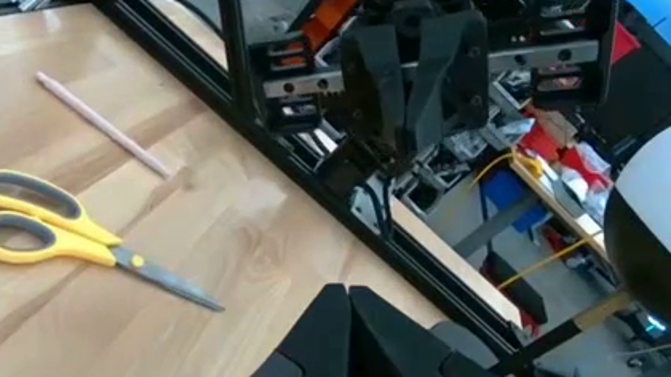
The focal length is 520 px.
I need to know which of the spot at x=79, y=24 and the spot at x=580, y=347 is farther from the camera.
The spot at x=580, y=347.

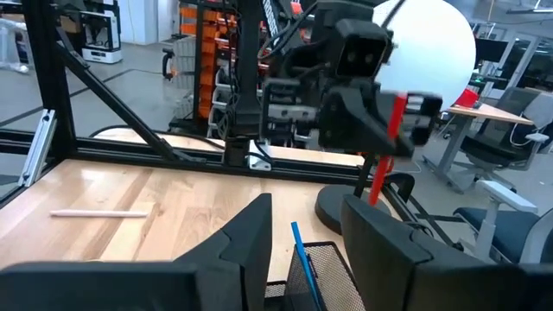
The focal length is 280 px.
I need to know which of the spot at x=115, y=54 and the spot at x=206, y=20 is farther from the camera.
The spot at x=115, y=54.

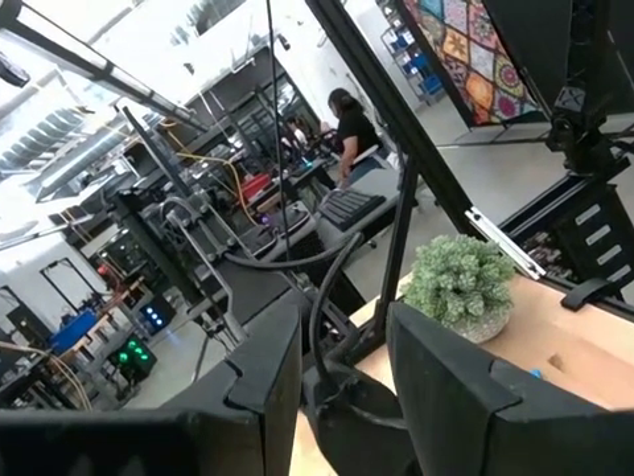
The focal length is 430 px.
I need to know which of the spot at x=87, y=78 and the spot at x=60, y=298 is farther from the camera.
The spot at x=60, y=298.

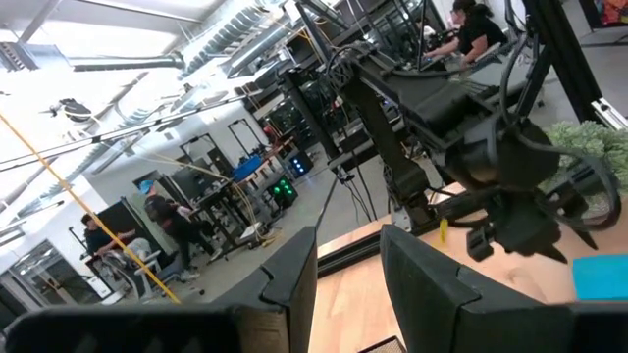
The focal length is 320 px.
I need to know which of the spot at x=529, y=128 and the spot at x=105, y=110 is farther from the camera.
The spot at x=105, y=110.

